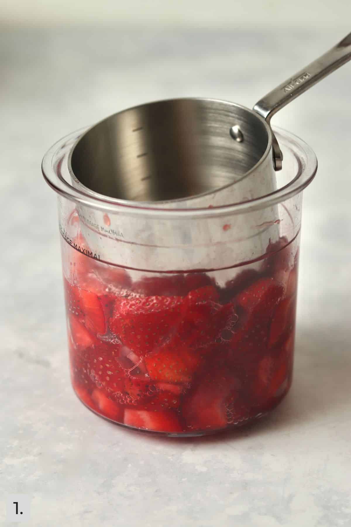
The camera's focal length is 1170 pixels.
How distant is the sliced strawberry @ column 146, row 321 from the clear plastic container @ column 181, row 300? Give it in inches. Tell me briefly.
Close to 0.6 inches.
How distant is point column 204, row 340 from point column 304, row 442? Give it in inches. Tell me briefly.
Close to 2.6 inches.
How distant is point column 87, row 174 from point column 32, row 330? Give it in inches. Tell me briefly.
Close to 3.9 inches.
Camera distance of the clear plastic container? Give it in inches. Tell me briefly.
The clear plastic container sits about 17.1 inches away.
